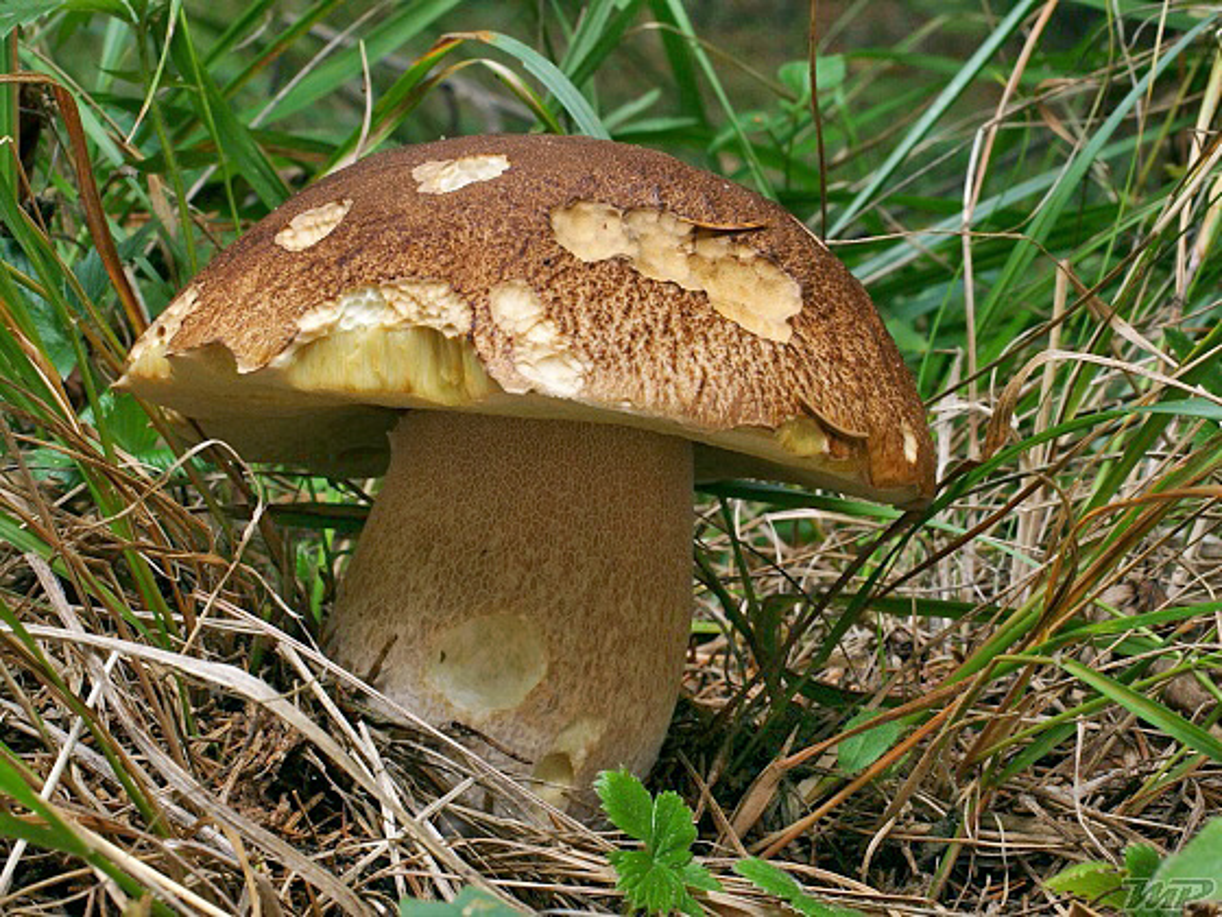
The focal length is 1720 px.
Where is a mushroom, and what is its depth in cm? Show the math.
Pixel: (540, 411)
Edge pixels: (134, 352), (932, 477)
Apparent size = √((932 − 134)² + (477 − 352)²) = 808 px
True size ≈ 14.1 cm
Depth = focal length × true size ÷ apparent size = 1720 × 14.1 ÷ 808 = 30.0 cm
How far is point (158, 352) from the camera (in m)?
0.293
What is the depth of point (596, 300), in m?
0.279
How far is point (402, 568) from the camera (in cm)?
32.1
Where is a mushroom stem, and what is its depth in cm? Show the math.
Pixel: (529, 586)
Edge pixels: (420, 411), (642, 773)
Apparent size = √((642 − 420)² + (773 − 411)²) = 425 px
True size ≈ 7.8 cm
Depth = focal length × true size ÷ apparent size = 1720 × 7.8 ÷ 425 = 31.6 cm
